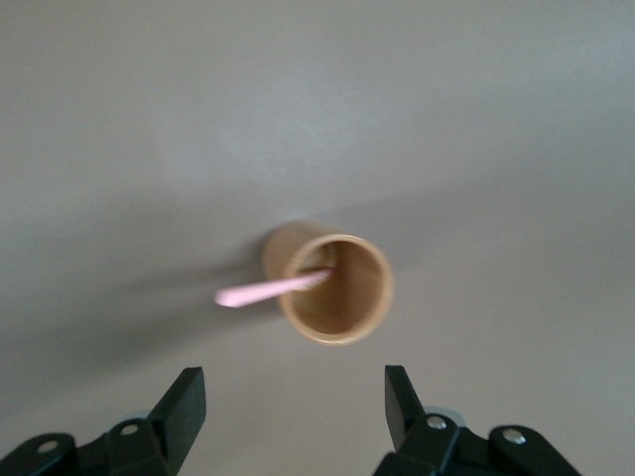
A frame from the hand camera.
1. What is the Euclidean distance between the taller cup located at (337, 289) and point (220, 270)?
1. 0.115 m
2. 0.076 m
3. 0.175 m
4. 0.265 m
1
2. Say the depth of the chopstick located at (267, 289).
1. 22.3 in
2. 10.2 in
2
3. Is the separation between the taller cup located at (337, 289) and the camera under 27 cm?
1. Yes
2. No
2
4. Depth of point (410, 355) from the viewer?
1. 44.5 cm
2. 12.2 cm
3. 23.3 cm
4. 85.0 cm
1
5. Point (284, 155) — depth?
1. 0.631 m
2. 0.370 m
2
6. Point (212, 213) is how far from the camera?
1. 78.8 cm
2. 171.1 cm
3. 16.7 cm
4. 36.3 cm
4
